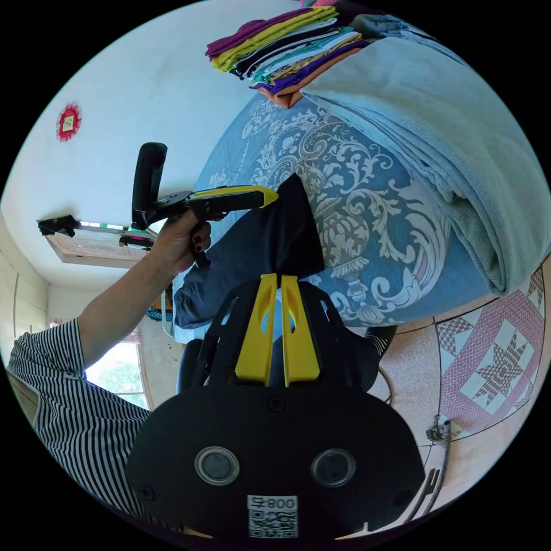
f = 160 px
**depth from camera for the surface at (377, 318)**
0.186 m

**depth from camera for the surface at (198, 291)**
0.661 m

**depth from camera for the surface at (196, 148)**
0.765 m

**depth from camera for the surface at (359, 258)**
0.184 m

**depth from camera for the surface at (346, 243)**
0.200 m

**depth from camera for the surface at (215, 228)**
0.592 m

